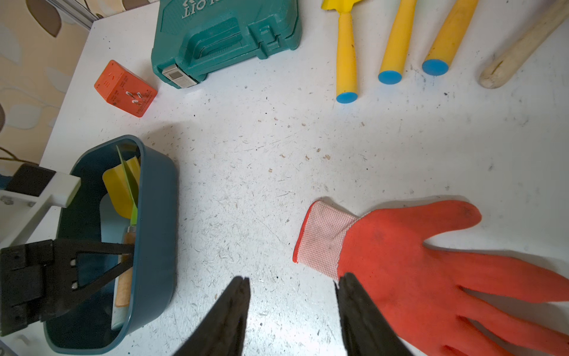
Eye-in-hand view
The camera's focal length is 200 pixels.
Prompt: If I'm looking through this camera, how far away is the tabletop at (246, 154)?
Response: Around 0.284 meters.

Prompt: Give the depth of the storage box at (157, 231) relative to the camera.
Response: Around 0.263 meters.

Prompt: does the camera sit more than 0.1 meters from the red glove at (415, 271)
Yes or no?
Response: Yes.

Prompt: Check whether the point at (192, 245) lies at a greater depth than the point at (465, 152). Yes or no?
Response: Yes.

Prompt: Can you tell me whether the point at (115, 182) or the point at (505, 120) is closer to the camera?
Response: The point at (505, 120).

Prompt: what's the real distance the point at (422, 104) to the point at (331, 298)
Response: Around 0.220 meters.

Prompt: Estimate the distance between the camera and the point at (331, 298).
Response: Around 0.210 meters.

Prompt: what is distance of the point at (403, 33) to the camera
Response: Around 0.222 meters.

